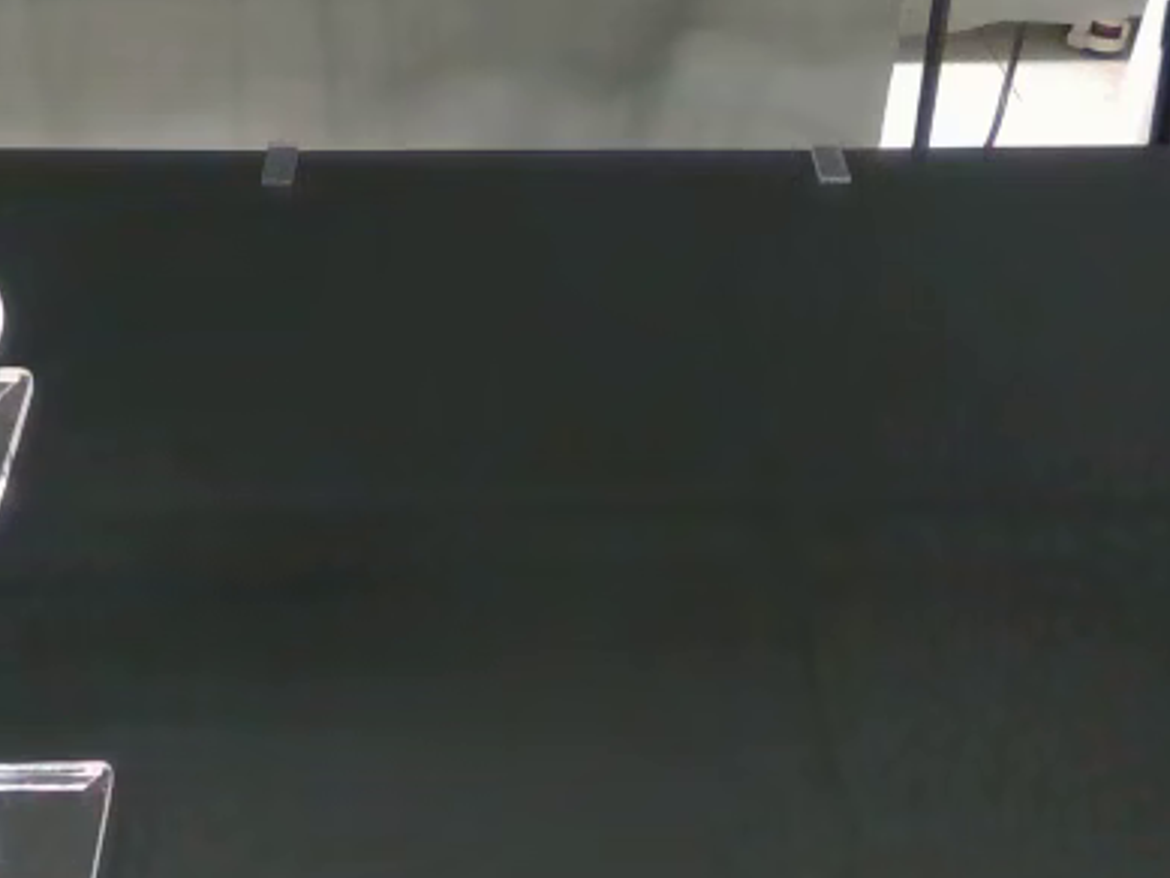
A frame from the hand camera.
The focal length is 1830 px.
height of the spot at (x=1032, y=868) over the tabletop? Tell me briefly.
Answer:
It's 0.0cm up.
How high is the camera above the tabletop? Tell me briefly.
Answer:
It's 49.8cm up.
